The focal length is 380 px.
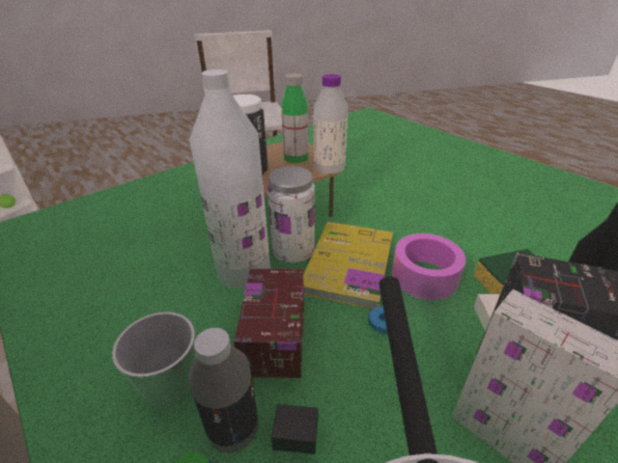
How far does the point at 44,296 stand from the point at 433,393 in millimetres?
577

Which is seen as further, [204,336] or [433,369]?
[433,369]

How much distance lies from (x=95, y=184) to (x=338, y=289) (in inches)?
94.10

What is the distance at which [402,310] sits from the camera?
1.223 ft

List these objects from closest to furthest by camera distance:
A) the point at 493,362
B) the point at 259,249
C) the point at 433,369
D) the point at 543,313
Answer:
1. the point at 543,313
2. the point at 493,362
3. the point at 433,369
4. the point at 259,249

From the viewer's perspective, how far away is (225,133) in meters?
0.454

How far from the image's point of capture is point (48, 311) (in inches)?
21.96

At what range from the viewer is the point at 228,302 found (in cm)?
56.9

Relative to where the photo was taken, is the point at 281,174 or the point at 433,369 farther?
the point at 281,174

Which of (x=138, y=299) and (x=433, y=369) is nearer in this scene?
(x=433, y=369)

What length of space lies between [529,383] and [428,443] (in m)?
0.111

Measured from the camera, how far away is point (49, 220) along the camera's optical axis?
75.3cm

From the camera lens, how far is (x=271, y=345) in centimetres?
42.8

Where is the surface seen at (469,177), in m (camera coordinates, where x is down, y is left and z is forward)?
(-0.125, -0.375, 0.882)

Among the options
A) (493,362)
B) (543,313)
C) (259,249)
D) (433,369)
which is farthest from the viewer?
(259,249)

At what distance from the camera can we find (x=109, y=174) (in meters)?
2.560

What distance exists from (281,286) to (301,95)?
0.344 meters

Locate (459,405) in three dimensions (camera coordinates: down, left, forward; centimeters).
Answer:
(18.8, -16.2, 40.6)

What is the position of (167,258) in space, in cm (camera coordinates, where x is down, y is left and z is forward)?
(4.6, 24.5, 65.5)

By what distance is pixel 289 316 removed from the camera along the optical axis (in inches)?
17.92

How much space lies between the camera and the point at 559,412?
31.9cm

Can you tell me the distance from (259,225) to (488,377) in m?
0.340

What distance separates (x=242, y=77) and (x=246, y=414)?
2143 mm
